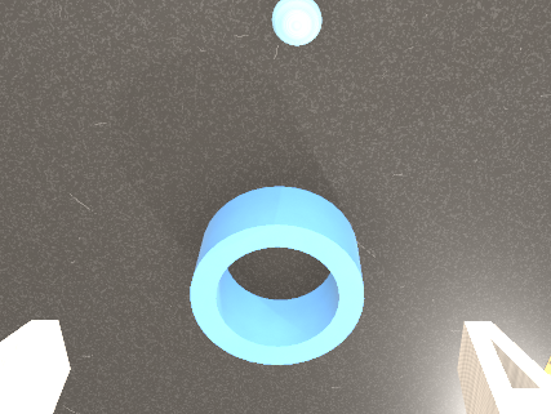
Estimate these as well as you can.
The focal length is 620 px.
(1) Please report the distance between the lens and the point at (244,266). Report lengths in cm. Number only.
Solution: 43
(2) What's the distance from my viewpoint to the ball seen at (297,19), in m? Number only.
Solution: 0.32
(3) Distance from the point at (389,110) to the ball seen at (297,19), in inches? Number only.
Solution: 3
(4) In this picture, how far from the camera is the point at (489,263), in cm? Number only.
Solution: 43
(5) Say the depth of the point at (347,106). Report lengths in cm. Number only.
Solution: 37
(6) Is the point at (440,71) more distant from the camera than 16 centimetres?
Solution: yes
